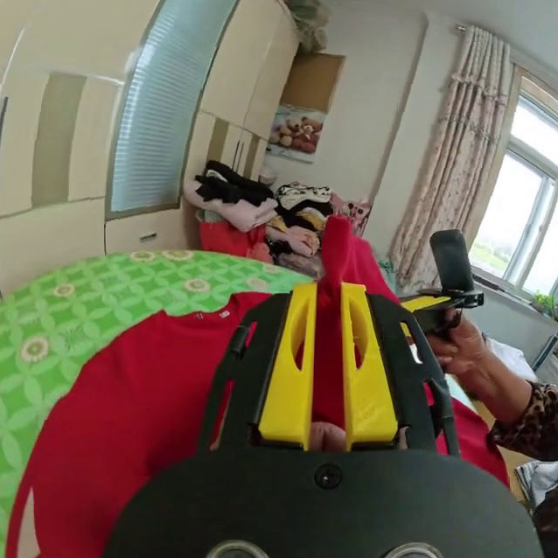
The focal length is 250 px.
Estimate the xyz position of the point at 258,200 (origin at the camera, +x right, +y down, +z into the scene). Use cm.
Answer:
(-14.3, -51.2, 157.8)

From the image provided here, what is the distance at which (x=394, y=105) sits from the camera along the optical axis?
6.682ft

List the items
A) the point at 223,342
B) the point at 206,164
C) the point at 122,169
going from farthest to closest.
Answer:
1. the point at 206,164
2. the point at 122,169
3. the point at 223,342

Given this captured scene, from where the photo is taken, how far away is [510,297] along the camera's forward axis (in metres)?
2.13

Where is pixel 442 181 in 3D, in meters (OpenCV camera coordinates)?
(1.499, -0.942, 1.862)

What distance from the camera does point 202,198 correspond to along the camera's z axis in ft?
4.76

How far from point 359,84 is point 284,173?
134.1 centimetres

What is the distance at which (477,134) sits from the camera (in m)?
1.62

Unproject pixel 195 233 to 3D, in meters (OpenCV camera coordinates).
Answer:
(-0.636, -0.345, 1.807)

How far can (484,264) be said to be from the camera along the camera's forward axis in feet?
8.15

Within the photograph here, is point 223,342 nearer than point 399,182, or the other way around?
point 223,342

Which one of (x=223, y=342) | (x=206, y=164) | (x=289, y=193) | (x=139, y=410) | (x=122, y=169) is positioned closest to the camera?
(x=139, y=410)

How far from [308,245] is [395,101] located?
1854 mm

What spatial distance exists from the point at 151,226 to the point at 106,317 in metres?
0.94

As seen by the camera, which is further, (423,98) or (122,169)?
(423,98)

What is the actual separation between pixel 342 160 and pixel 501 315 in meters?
2.74

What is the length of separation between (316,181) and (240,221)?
60.48 inches

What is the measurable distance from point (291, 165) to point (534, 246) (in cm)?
334.9

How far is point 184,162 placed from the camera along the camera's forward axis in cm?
140.7

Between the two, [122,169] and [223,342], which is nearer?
[223,342]

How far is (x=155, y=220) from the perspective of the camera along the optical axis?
4.505 ft

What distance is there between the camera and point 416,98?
1.86 metres

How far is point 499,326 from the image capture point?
2266mm
